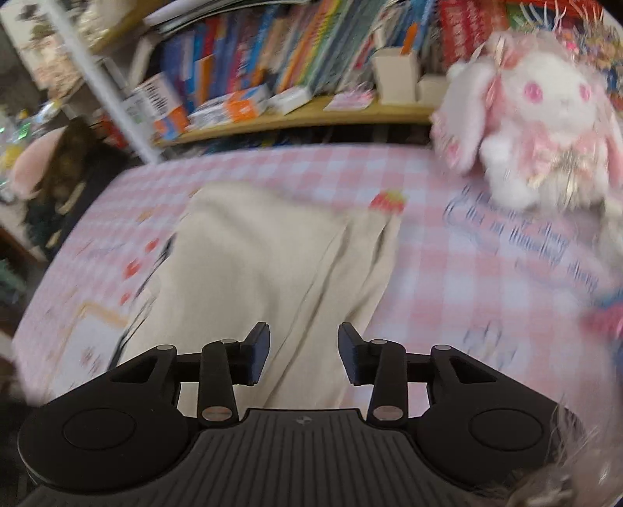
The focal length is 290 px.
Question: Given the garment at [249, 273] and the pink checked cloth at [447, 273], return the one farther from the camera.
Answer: The garment.

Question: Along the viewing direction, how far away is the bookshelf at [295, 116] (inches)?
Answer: 16 in.

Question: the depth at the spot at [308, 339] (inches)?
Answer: 9 in.

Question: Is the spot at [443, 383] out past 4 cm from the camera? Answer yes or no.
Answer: Yes.

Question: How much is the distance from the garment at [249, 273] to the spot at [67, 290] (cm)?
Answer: 44 cm.

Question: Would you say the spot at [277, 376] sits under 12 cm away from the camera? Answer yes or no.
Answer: No.

